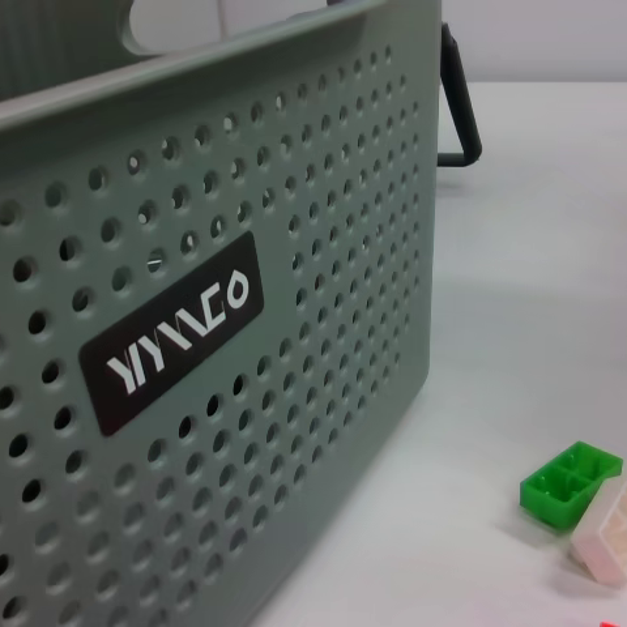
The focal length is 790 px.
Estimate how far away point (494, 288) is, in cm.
40.5
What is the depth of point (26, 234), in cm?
13.6
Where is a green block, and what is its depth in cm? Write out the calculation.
Position in the image: (558, 493)
Edge pixels: (548, 463), (591, 500)
Size in pixels = sqrt((591 - 548)**2 + (500 - 463)**2) = 57 px
True size ~ 1.7 cm
Depth = focal length * true size / size in pixels = 790 * 1.7 / 57 = 23.6 cm
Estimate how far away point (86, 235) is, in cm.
14.6
